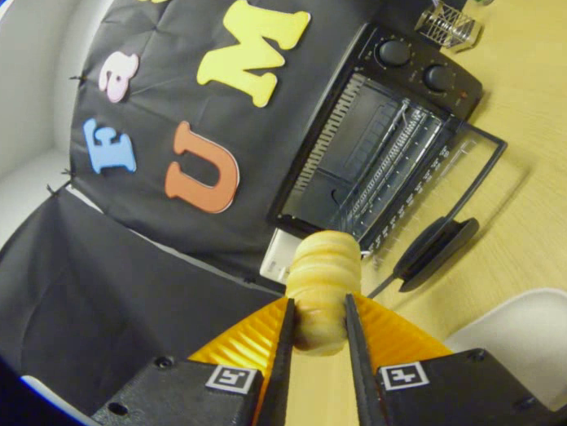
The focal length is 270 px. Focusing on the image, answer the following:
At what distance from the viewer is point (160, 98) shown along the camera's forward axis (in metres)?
0.810

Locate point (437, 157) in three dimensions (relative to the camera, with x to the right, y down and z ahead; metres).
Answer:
(0.181, -0.075, 0.273)

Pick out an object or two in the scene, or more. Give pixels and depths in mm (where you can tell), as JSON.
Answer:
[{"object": "pale ridged bread roll", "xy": [323, 277], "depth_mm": 149}, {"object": "wire rack", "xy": [392, 155]}, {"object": "black toaster oven", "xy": [363, 137]}, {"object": "clear glass holder", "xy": [448, 23]}, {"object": "white plate", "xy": [538, 333]}]

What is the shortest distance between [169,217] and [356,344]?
1.022 m

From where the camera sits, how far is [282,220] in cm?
37.7

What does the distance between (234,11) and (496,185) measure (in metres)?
0.888

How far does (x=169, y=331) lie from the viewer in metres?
0.777

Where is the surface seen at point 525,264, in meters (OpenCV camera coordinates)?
(0.173, 0.048, 0.132)

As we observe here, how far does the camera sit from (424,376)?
0.057 meters

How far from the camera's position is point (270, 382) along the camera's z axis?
71 millimetres

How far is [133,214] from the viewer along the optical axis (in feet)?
3.376

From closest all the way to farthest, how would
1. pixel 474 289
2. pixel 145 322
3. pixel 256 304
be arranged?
pixel 474 289
pixel 145 322
pixel 256 304

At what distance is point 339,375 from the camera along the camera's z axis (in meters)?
0.304

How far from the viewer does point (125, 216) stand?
1.045 meters

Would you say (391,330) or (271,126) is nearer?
(391,330)

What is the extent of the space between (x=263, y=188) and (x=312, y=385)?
2.079 feet

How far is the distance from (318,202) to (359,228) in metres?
0.086

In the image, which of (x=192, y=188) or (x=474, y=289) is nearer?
(x=474, y=289)
